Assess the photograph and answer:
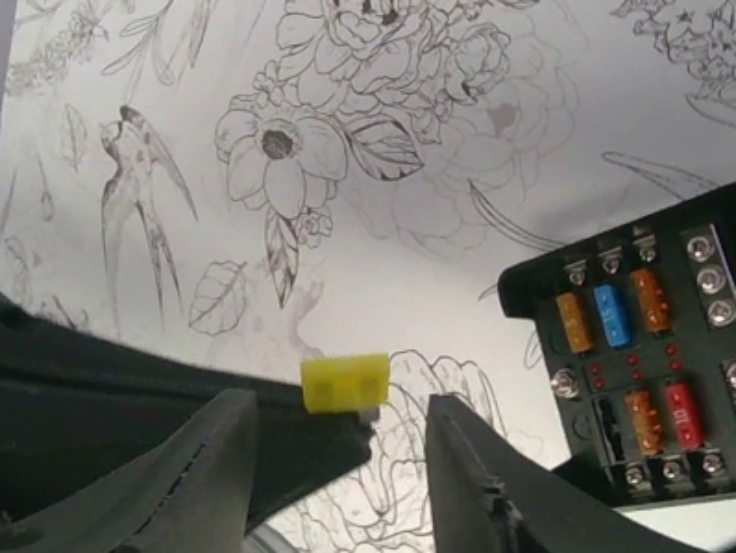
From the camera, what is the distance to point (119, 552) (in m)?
0.067

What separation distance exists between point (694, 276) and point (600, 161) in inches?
2.50

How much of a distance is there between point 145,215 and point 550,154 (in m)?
0.269

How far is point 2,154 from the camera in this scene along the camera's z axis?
22.90 inches

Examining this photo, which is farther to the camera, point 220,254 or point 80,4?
point 80,4

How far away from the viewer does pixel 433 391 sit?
308 millimetres

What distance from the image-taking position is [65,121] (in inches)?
20.27

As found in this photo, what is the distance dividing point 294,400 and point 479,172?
0.163m

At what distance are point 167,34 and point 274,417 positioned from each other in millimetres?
345

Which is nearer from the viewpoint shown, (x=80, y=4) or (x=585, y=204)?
(x=585, y=204)

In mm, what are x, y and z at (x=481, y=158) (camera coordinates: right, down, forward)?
(45, -47, 296)

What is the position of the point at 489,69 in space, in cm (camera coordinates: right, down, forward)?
(4.8, -8.2, 29.6)

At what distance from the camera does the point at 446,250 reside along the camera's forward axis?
0.306 metres

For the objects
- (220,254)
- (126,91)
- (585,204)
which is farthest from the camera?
(126,91)

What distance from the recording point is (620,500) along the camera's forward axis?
233mm

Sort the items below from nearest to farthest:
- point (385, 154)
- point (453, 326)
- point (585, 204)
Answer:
point (585, 204) < point (453, 326) < point (385, 154)

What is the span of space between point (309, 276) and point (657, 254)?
177 mm

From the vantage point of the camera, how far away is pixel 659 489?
8.97 inches

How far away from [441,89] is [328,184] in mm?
72

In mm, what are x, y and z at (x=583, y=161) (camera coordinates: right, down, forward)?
(78, -41, 269)

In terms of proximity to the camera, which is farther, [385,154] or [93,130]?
[93,130]

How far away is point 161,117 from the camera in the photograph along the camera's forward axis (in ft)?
1.441

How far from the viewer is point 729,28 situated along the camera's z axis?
0.239m
